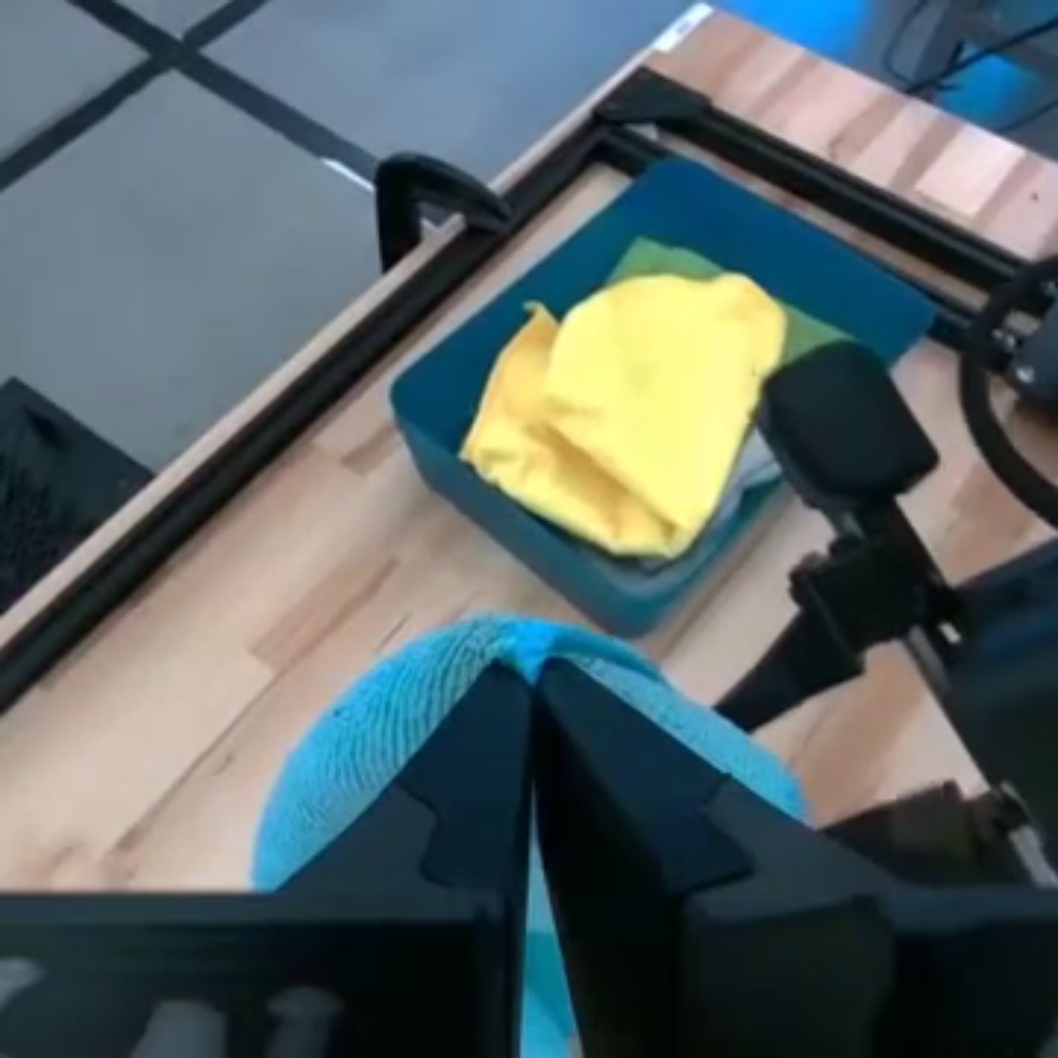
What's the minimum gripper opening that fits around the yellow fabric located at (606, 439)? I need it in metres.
approximately 0.136 metres
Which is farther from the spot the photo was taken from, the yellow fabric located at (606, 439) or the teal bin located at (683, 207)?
the teal bin
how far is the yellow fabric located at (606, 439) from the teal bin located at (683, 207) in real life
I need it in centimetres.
approximately 22.1 centimetres
